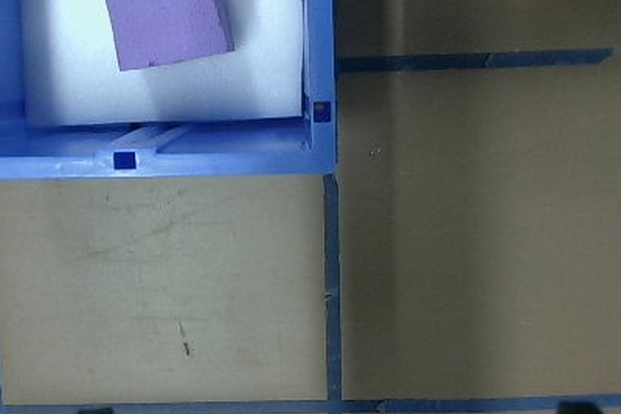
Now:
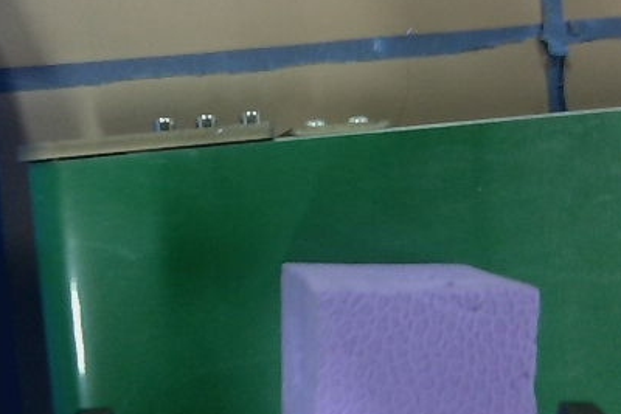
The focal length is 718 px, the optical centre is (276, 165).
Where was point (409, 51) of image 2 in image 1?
out of view
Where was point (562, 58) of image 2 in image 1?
out of view
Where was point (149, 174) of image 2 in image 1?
out of view
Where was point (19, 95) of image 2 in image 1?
out of view
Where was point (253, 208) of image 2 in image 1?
out of view
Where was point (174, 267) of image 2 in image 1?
out of view
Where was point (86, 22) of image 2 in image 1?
out of view
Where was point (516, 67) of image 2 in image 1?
out of view
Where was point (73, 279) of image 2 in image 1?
out of view
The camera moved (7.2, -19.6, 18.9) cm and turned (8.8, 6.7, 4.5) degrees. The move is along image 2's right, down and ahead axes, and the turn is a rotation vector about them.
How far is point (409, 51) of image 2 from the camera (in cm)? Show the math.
In image 1: out of view, so can't triangulate
Estimated depth ≈ 30.3 cm
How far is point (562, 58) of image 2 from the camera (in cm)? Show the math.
In image 1: out of view, so can't triangulate
Estimated depth ≈ 30.7 cm
